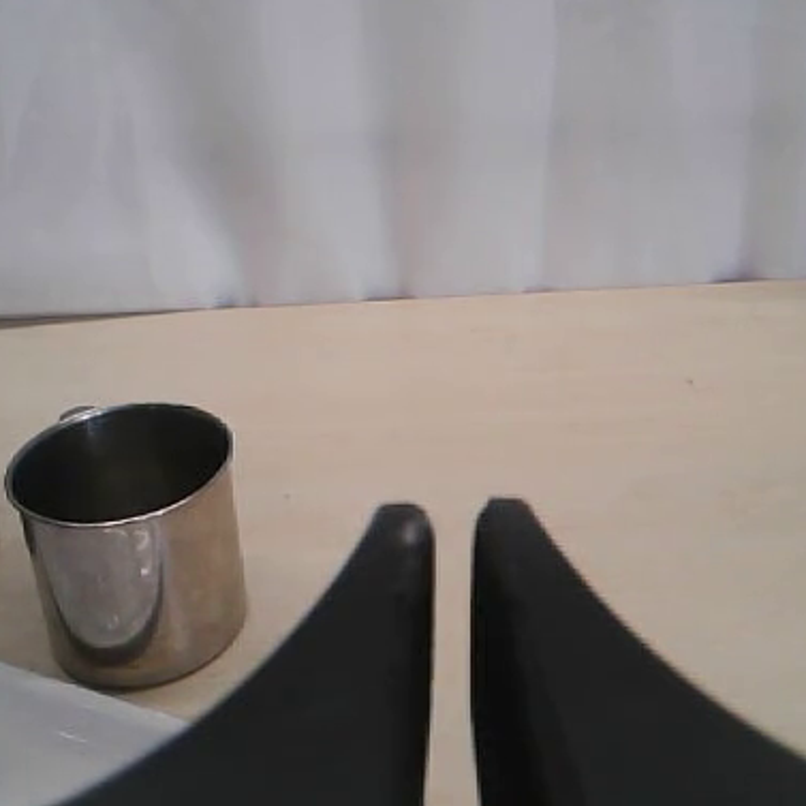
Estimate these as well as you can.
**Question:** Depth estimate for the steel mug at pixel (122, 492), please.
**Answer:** 44.2 centimeters

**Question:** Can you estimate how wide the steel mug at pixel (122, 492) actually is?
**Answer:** 7.5 centimeters

